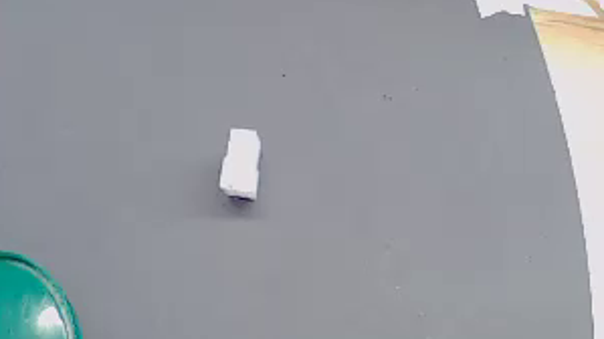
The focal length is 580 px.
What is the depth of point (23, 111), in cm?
26.8
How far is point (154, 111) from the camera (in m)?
0.264
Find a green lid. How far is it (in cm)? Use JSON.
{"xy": [5, 319], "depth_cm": 22.2}
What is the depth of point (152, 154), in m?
0.255
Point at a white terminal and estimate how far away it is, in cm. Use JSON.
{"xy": [237, 182], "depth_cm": 22.4}
